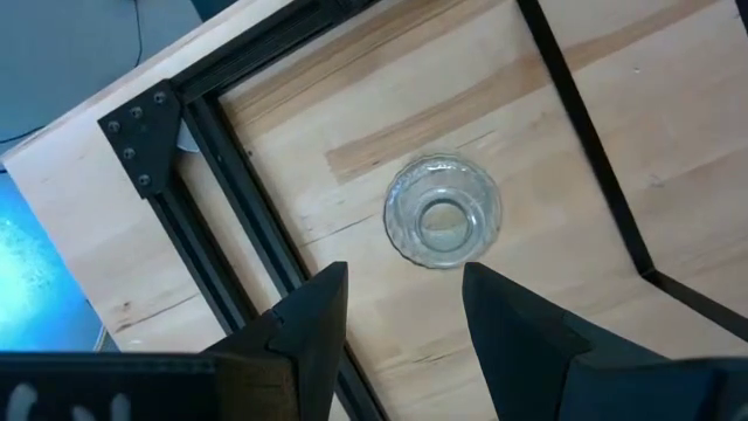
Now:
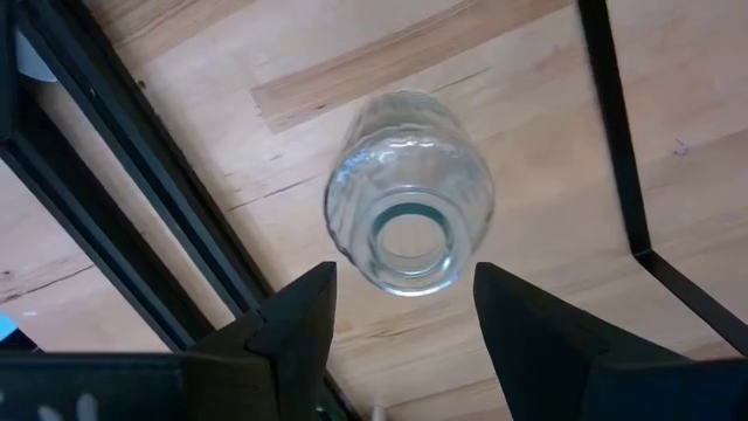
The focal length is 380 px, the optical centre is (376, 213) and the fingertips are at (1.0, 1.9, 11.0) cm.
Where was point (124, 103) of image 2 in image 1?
[239, 166]
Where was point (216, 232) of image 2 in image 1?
[295, 262]
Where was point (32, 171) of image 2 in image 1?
[170, 217]
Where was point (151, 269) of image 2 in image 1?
[239, 296]
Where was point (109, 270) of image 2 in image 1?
[211, 298]
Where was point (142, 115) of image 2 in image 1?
[249, 174]
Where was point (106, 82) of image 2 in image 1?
[230, 152]
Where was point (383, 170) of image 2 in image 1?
[423, 180]
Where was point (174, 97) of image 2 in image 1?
[272, 161]
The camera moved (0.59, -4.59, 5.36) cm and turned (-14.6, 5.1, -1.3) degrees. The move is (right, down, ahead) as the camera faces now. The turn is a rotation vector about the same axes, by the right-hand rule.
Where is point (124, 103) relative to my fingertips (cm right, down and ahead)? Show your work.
In image 1: (239, 166)
Lens distortion: small
Corrected for the turn = (239, 166) rotated by (14.6, -5.1, 1.3) degrees = (190, 54)
Disparity in x = 190 − 124 = 66 px
Pixels from centre = 190 − 376 = -186 px
Depth = (focal length × move right − pixels from centre × move ahead) ÷ disparity = (380 × 0.59 − (-186) × 5.36) ÷ 66 = (224.2 − (-996.96)) ÷ 66 = 1221.16 ÷ 66 = 18.5 cm
Right of the camera = (x − centre x) × depth ÷ focal length = (124 − 376) × 18.5 ÷ 380 = -12.3 cm
Down from the camera = (y − centre y) × depth ÷ focal length = (103 − 213) × 18.5 ÷ 380 = -5.4 cm
From the fingertips = (right, down, depth) − fingertips = (-12.3, -5.4, 18.5) − (1.0, 1.9, 11.0) = (-13.3, -7.3, 7.5) cm
Would the fingertips close on that exact spot? no
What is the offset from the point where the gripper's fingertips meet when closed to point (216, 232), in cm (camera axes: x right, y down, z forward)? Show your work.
In image 1: (295, 262)
Lens distortion: small
Corrected for the turn = (295, 262) rotated by (14.6, -5.1, 1.3) degrees = (259, 162)
Disparity in y = 162 − 232 = -70 px
Pixels from centre = 162 − 213 = -51 px
Depth = (focal length × move down − pixels from centre × move ahead) ÷ disparity = (380 × (-4.59) − (-51) × 5.36) ÷ (-70) = (-1744.2 − (-273.36)) ÷ (-70) = -1470.84 ÷ (-70) = 21.0 cm
Right of the camera = (x − centre x) × depth ÷ focal length = (216 − 376) × 21.0 ÷ 380 = -8.8 cm
Down from the camera = (y − centre y) × depth ÷ focal length = (232 − 213) × 21.0 ÷ 380 = 1.1 cm
From the fingertips = (right, down, depth) − fingertips = (-8.8, 1.1, 21.0) − (1.0, 1.9, 11.0) = (-9.8, -0.8, 10.0) cm
Would the fingertips close on that exact spot? no
